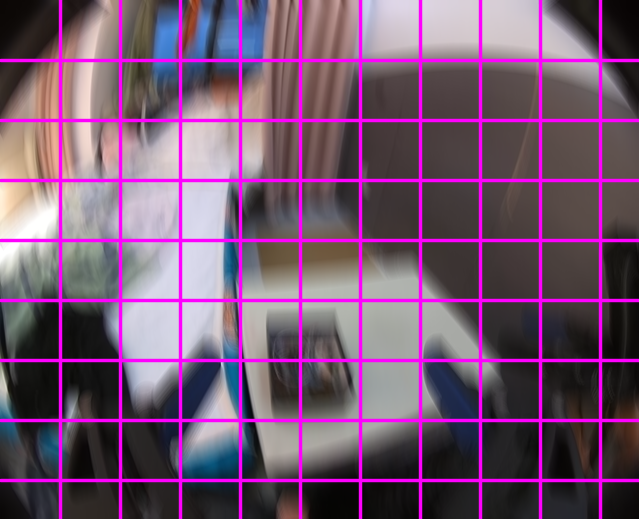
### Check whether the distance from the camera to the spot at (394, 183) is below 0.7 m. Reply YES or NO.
NO.

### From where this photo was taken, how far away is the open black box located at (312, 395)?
0.276 m.

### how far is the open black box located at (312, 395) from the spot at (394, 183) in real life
1.228 m.

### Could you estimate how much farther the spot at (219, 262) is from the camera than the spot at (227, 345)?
0.166 m.

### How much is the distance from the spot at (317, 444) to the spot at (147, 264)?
0.516 m.

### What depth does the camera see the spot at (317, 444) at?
0.263 m.

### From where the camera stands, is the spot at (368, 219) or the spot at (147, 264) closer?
The spot at (147, 264).

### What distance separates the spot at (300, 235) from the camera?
1.589 m.

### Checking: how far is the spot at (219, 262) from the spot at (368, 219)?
1.201 m.

